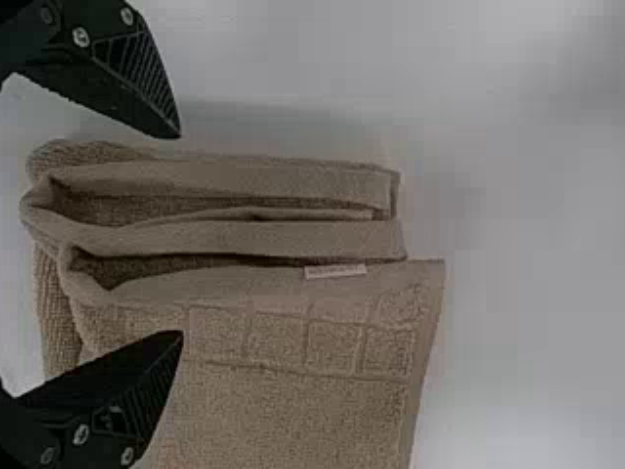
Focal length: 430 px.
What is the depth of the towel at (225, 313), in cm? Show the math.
Real size ≈ 20.1 cm
Edges: (38, 298), (435, 331)
Size in pixels = √((435 − 38)² + (331 − 298)²) = 398 px
Depth = focal length × real size ÷ size in pixels = 430 × 20.1 ÷ 398 = 21.7 cm
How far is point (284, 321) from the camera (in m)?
0.216
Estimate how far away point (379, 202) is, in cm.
21.1
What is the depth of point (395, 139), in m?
0.234
